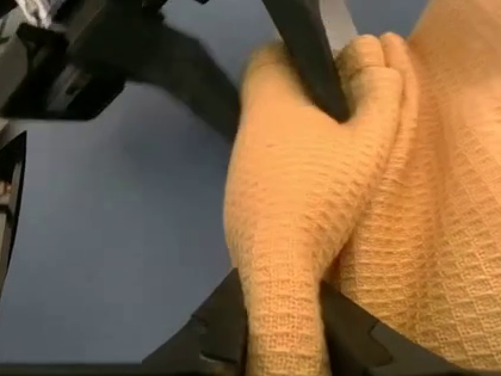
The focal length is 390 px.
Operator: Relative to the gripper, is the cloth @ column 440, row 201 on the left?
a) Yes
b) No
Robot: b
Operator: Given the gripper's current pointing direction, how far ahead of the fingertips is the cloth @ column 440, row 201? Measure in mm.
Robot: 13 mm
